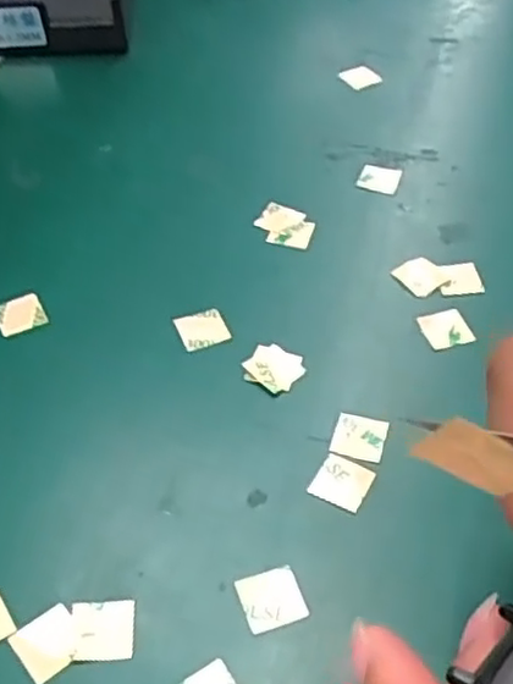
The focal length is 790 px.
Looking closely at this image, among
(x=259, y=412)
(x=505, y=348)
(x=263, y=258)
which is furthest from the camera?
(x=263, y=258)

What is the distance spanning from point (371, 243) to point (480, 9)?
19.9 cm

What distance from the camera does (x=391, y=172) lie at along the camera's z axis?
32.1cm

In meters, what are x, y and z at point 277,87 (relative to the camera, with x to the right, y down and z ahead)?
(0.010, -0.115, 0.368)

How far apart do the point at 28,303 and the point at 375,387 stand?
0.12 metres

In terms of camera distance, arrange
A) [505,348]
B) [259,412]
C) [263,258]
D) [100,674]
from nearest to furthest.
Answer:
[505,348] → [100,674] → [259,412] → [263,258]

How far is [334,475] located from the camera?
0.23 metres

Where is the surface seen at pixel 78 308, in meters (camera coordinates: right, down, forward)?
(-0.060, -0.011, 0.275)

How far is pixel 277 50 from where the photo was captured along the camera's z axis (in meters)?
0.39

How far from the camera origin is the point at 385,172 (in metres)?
0.32

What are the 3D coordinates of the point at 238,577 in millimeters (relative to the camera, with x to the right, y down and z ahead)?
(-5, 62, 206)

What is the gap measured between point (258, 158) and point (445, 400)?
0.460ft

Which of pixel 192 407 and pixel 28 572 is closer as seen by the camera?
pixel 28 572

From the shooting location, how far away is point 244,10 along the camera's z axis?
0.42 meters

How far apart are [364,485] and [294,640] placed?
50 millimetres

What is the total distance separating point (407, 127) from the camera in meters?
0.34

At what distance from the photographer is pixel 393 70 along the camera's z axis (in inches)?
14.82

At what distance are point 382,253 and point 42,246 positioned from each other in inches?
4.88

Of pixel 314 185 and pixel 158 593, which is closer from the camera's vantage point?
pixel 158 593

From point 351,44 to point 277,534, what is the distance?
0.855ft

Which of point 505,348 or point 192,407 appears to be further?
point 192,407

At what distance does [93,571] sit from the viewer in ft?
0.68

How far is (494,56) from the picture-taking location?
38.2 cm
